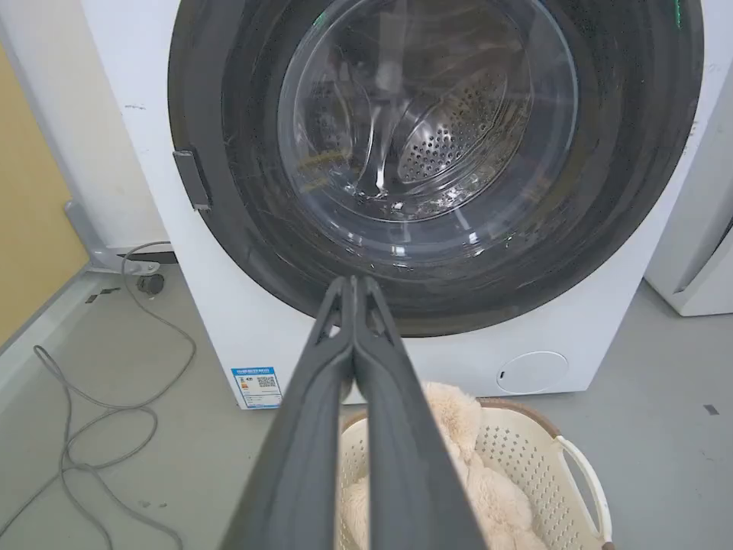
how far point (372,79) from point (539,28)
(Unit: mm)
about 163 millimeters
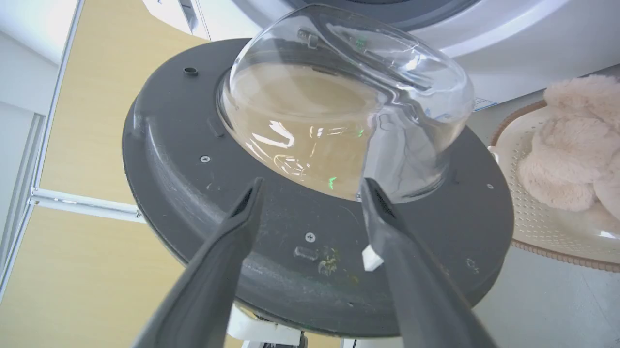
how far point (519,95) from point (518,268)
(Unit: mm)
about 376 millimeters
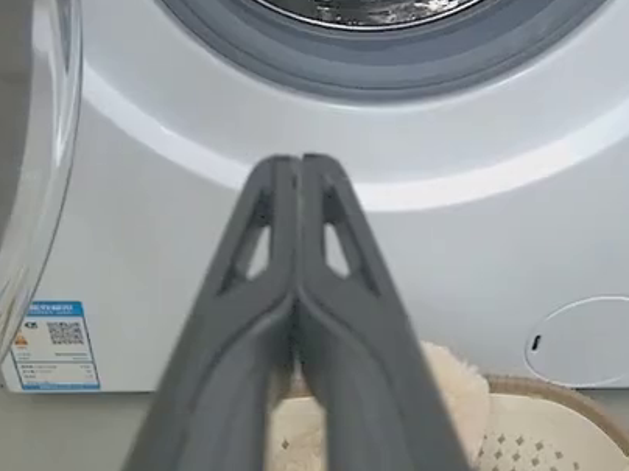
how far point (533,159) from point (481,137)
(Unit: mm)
about 40 millimeters
